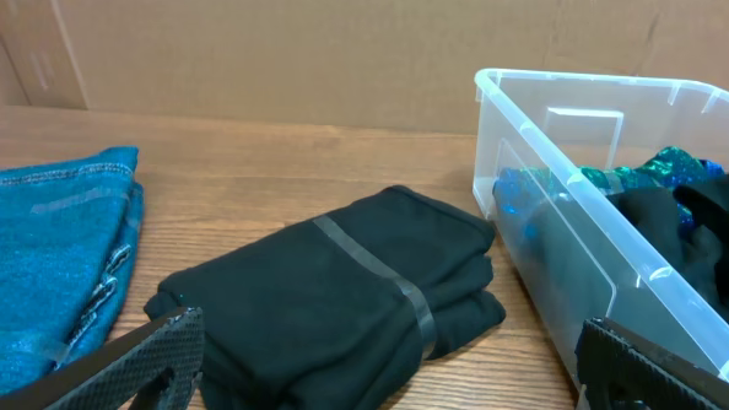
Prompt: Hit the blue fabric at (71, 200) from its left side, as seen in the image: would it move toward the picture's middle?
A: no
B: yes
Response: B: yes

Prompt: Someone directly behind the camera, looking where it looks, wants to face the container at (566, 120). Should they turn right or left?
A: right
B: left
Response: A: right

